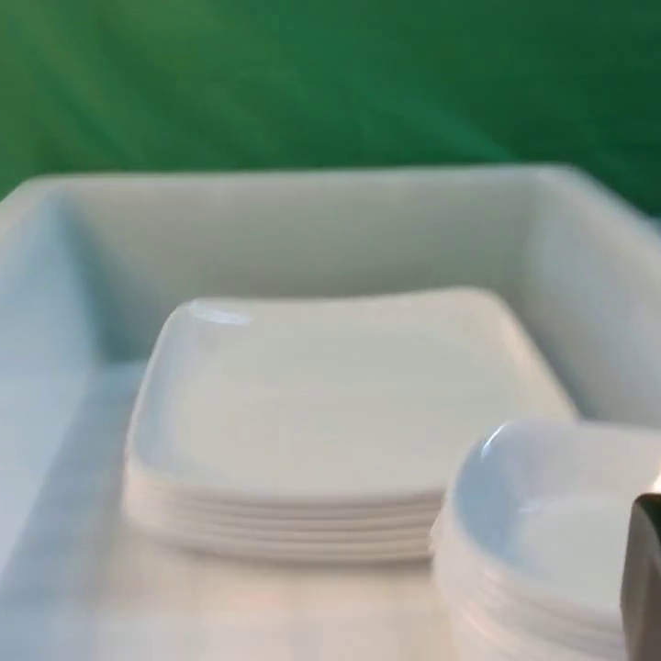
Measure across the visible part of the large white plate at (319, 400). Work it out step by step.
Physical size ≈ 23.3 cm
Opposite edges: (135, 407), (561, 389)
Size in pixels = √((561 − 135)² + (407 − 389)²) = 426 px
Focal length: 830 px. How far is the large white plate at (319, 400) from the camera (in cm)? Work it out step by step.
Depth = focal length × physical size ÷ size in pixels = 830 × 23.3 ÷ 426 = 45.4 cm
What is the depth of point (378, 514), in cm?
38.2
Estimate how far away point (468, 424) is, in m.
0.466
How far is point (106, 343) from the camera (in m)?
0.598
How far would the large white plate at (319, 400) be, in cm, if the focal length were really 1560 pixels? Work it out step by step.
Depth = focal length × physical size ÷ size in pixels = 1560 × 23.3 ÷ 426 = 85.3 cm
